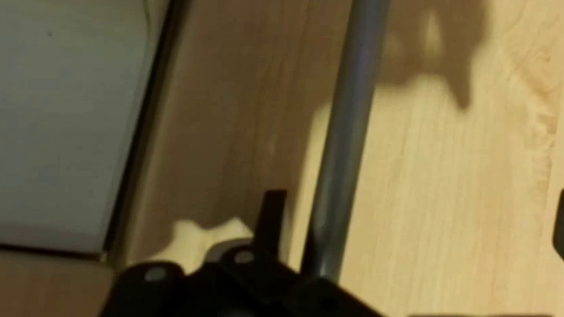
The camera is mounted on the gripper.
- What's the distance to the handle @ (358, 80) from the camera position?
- around 0.135 metres
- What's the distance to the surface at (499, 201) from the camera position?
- around 0.220 metres
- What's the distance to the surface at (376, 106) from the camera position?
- around 0.186 metres
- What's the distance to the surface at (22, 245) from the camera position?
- around 0.139 metres
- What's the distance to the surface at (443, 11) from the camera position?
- around 0.201 metres
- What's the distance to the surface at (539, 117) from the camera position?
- around 0.233 metres
